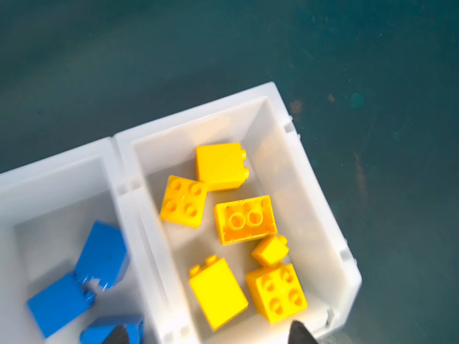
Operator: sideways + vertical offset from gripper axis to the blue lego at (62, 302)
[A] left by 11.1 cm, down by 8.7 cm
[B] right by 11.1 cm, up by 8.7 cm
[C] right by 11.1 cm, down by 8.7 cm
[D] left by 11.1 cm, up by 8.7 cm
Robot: [A]
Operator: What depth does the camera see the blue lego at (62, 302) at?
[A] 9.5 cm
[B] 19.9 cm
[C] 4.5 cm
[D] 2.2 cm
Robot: [B]
